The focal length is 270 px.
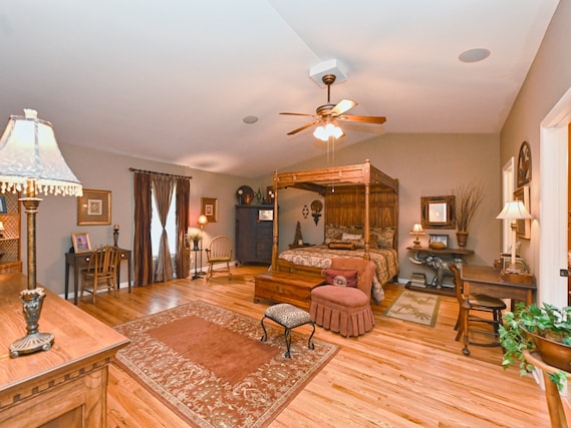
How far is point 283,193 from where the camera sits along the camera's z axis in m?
7.52

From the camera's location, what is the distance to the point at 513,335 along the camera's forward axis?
128 centimetres

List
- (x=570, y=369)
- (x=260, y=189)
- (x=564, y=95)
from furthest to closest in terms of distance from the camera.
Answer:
(x=260, y=189)
(x=564, y=95)
(x=570, y=369)

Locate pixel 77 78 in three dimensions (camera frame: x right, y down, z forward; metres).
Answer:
(-2.22, -1.45, 2.76)

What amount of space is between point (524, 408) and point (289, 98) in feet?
13.5

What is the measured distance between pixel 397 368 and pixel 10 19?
4.46 meters

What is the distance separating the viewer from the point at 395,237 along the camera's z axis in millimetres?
5928

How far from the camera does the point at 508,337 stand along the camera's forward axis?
1276 millimetres

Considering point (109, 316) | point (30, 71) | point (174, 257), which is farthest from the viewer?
point (174, 257)

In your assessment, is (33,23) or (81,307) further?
(81,307)

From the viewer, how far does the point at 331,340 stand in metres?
3.11

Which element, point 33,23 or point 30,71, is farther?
point 30,71

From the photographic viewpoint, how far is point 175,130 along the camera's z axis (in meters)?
4.30

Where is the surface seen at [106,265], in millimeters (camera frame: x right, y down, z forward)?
(-2851, 812, 4139)

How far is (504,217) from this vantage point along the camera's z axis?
2820 mm

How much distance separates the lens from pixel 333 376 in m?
2.40

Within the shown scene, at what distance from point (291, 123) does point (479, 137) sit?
3527 mm

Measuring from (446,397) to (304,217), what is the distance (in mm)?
5277

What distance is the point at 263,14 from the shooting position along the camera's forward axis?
243 centimetres

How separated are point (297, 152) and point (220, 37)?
4.05 m

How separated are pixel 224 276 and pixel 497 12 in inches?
229

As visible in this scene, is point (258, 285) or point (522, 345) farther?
point (258, 285)

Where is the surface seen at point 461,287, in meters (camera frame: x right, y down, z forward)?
(2.10, 0.88, 3.36)
